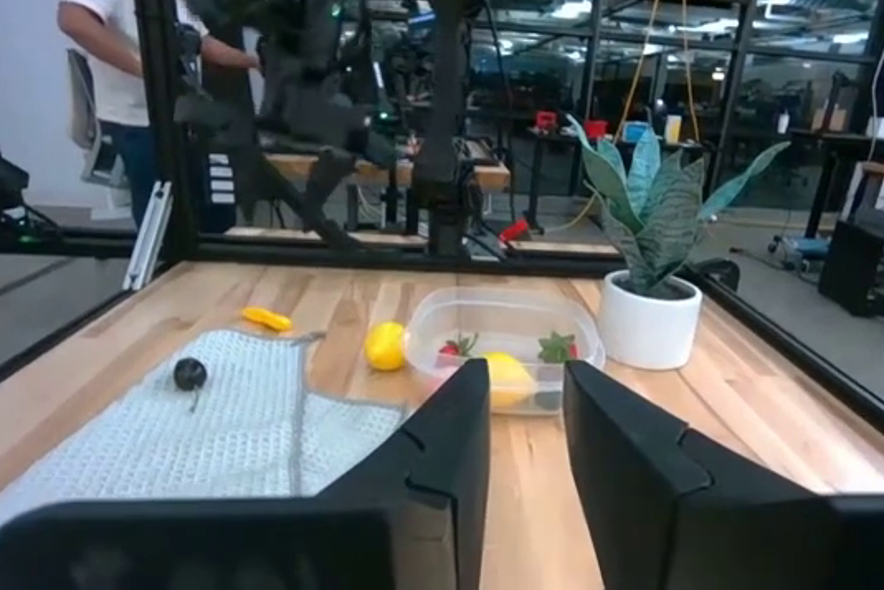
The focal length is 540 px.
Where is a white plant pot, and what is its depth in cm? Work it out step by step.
Location: (646, 326)
Edges: (599, 313), (697, 329)
Apparent span = sqrt((697 - 599)^2 + (329 - 313)^2) = 99 px
Actual span: about 9.5 cm
Depth = focal length * actual span / apparent span = 540 * 9.5 / 99 = 51.8 cm
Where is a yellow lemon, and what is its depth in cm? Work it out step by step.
Location: (382, 344)
Edges: (384, 323), (384, 371)
Apparent span = 371 - 323 = 48 px
Actual span: about 4.2 cm
Depth = focal length * actual span / apparent span = 540 * 4.2 / 48 = 47.2 cm
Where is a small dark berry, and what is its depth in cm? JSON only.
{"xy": [190, 374], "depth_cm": 41.7}
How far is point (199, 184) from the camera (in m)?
0.716
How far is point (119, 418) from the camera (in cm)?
37.6
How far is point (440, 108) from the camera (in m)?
0.686
